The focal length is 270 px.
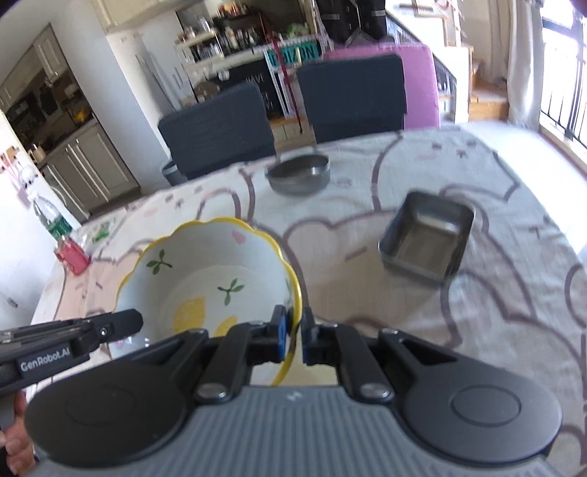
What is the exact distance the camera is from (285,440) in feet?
0.138

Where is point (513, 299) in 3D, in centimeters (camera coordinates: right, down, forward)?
(27.9, 6.4, 25.6)

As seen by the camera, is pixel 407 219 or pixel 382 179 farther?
pixel 382 179

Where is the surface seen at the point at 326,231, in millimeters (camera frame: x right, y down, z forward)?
(51, -27, 412)

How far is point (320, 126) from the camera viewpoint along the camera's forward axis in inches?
38.54

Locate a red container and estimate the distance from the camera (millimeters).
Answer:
[73,257], 497 millimeters

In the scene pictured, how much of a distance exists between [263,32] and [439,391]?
2.213 m

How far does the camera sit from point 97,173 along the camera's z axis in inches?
81.33

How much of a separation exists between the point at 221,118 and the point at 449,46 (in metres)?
1.860

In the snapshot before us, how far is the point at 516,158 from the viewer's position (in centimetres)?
142.9

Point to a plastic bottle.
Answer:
(50, 217)

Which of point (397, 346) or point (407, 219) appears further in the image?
point (407, 219)

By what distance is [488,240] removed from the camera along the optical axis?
0.320 meters

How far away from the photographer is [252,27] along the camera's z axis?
146.2 cm

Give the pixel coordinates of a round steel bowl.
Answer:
(299,176)

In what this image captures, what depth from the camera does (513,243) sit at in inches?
11.94

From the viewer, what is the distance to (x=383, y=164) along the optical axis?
1.578 ft

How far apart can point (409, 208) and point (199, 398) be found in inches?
14.84

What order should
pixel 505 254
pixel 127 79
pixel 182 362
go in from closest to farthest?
1. pixel 182 362
2. pixel 505 254
3. pixel 127 79

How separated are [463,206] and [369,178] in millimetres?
189

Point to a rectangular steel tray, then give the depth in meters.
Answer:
(427, 237), 0.354 meters
